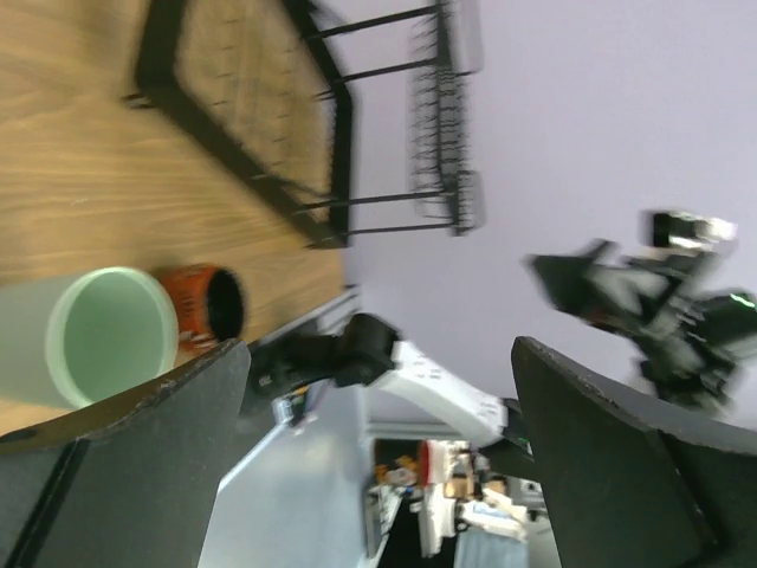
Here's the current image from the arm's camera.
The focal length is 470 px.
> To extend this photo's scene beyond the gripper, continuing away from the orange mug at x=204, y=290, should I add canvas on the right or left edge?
Right
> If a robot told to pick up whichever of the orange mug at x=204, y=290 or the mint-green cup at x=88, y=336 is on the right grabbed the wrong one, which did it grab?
The mint-green cup
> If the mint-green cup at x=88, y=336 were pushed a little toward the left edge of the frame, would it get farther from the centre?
Yes
